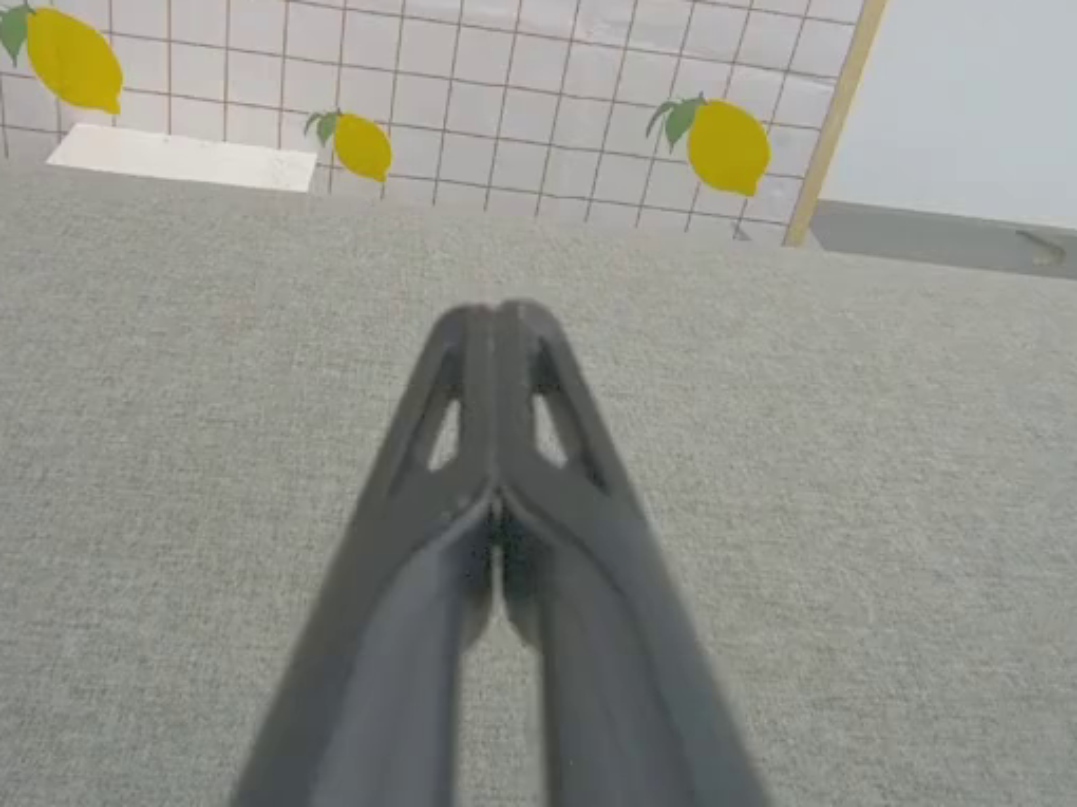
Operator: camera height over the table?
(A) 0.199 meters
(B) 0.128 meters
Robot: A
